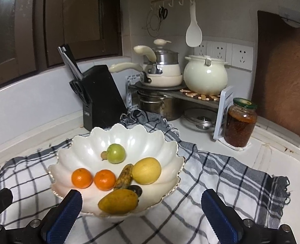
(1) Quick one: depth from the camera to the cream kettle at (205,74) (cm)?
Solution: about 45.7 cm
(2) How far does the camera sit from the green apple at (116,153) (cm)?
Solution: about 35.2 cm
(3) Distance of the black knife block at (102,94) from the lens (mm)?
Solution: about 502 mm
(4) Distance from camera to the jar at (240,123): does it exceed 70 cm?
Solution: nope
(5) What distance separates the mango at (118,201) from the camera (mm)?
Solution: about 206 mm
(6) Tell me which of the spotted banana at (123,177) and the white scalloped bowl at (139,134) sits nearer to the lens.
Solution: the spotted banana
